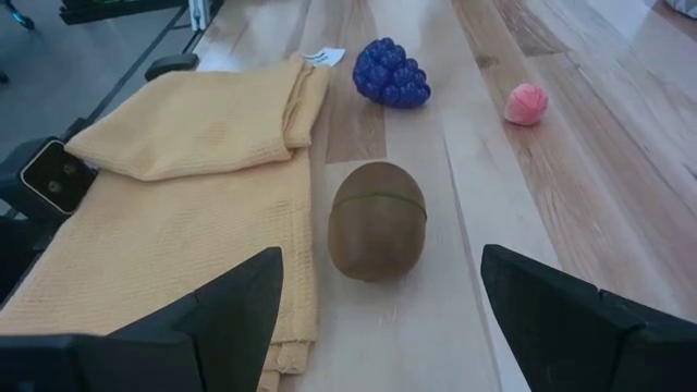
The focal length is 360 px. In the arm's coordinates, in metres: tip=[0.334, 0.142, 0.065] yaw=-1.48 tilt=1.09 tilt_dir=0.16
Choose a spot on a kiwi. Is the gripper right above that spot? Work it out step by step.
Kiwi: pixel (377, 221)
Where the gripper would land: (394, 350)
Offset right in the image ≈ -0.003 m
Offset up in the image ≈ 0.046 m
Image right, in the arm's axes = (cos(yaw), sin(yaw)) = (cos(-1.48), sin(-1.48)) = (0.091, -0.996)
Image up, in the arm's axes = (-sin(yaw), cos(yaw)) = (0.996, 0.091)
Move = offset right * image right + offset up * image up = -0.003 * (0.091, -0.996) + 0.046 * (0.996, 0.091) = (0.046, 0.007) m
Goal = tip + move = (0.334, 0.142) + (0.046, 0.007) = (0.380, 0.149) m
Distance to move = sqrt(0.046^2 + 0.007^2) = 0.047 m
Lined up (within 0.02 m)? 0.047 >= 0.02, so no
